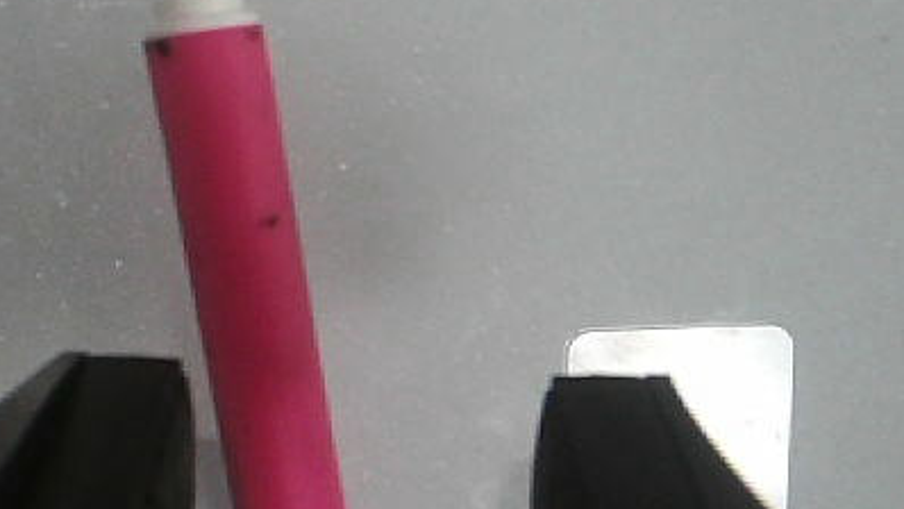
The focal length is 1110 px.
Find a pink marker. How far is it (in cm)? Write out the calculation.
Pixel: (207, 55)
Opposite edges: (210, 375), (319, 354)
Size in the image = sqrt((319 - 210)**2 + (375 - 354)**2) = 111 px
Actual size ~ 1.5 cm
Depth = focal length * actual size / size in the image = 1110 * 1.5 / 111 = 15.0 cm
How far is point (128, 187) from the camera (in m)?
0.155
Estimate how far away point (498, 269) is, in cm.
16.2
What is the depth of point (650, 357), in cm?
16.6
